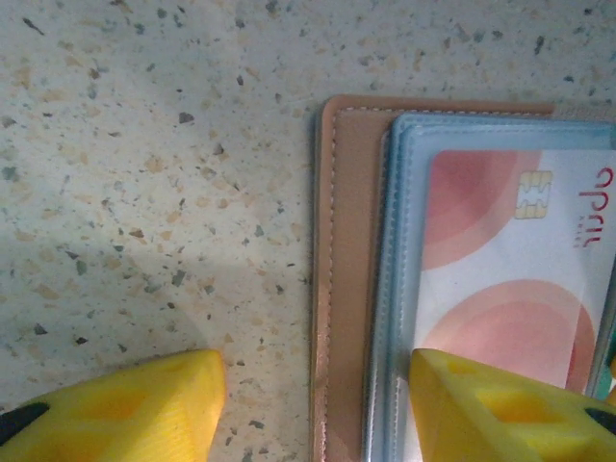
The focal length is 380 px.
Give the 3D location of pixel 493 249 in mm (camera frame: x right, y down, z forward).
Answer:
(42, 4, 85)

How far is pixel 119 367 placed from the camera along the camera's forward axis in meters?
0.09

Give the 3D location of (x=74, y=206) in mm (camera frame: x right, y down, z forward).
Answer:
(-48, -5, 77)

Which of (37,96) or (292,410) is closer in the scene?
(37,96)

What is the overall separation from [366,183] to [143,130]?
4.9 centimetres

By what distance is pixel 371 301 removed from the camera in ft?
0.30

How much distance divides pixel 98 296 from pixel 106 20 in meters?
0.06

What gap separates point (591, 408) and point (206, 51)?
96mm

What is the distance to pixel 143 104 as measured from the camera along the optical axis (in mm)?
76

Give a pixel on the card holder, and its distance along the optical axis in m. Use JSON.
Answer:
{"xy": [346, 289], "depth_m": 0.091}

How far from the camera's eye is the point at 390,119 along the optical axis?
8.4 centimetres

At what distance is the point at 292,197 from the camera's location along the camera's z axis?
3.41 inches

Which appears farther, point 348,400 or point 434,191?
point 348,400

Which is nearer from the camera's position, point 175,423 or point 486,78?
point 175,423

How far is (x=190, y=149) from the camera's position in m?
0.08

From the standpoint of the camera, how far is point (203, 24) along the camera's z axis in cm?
7.5

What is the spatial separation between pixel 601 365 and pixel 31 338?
145 mm

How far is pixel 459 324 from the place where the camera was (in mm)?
89

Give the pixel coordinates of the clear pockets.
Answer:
(400, 289)
